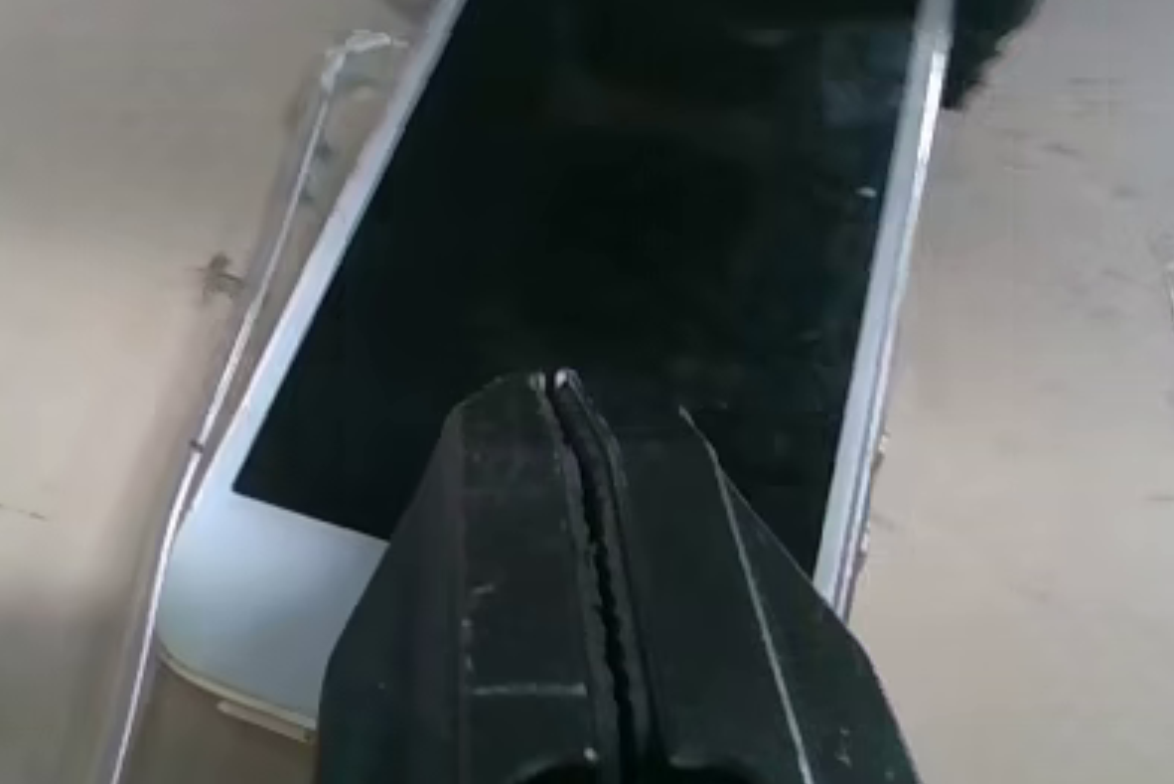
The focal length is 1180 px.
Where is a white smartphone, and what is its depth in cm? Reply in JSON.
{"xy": [642, 165], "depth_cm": 12.0}
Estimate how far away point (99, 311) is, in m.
0.12
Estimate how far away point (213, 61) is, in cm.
14.3
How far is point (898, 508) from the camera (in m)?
0.11
